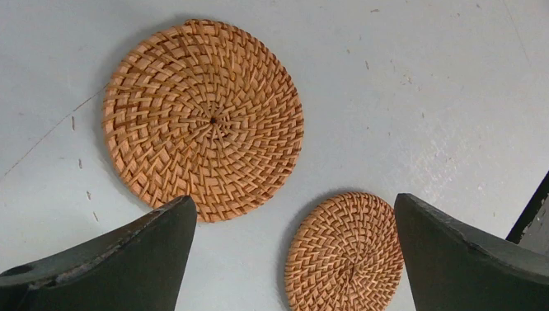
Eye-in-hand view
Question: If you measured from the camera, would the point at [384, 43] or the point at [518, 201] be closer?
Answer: the point at [384, 43]

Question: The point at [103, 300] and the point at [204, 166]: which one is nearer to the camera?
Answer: the point at [103, 300]

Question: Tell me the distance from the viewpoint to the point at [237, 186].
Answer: 201 millimeters

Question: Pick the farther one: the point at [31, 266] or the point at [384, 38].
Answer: the point at [384, 38]

